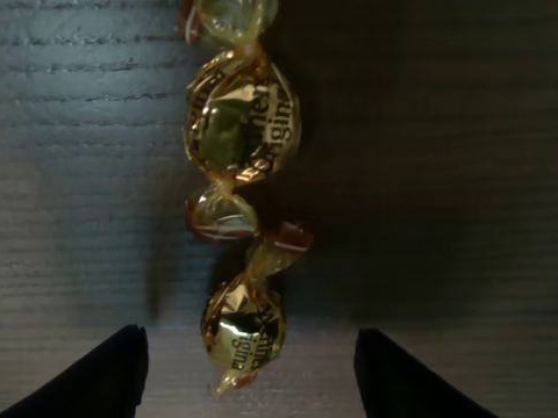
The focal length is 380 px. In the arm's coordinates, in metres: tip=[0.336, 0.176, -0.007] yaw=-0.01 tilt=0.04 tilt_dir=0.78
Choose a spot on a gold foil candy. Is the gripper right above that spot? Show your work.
Gold foil candy: at (243, 323)
Where the gripper would land: (257, 329)
Offset right in the picture ≈ -0.003 m
Offset up in the picture ≈ 0.008 m
Picture right, in the arm's axes = (cos(yaw), sin(yaw)) = (cos(-0.01), sin(-0.01)) = (1.000, -0.010)
Picture up, in the arm's axes = (-sin(yaw), cos(yaw)) = (0.010, 1.000)
Move = offset right · picture right + offset up · picture up = -0.003 · (1.000, -0.010) + 0.008 · (0.010, 1.000) = (-0.003, 0.008) m
Goal = tip + move = (0.336, 0.176) + (-0.003, 0.008) = (0.333, 0.184) m
Length of the move = √((-0.003)² + 0.008²) = 0.009 m
Lined up (within 0.02 m)? 0.009 < 0.02, so yes
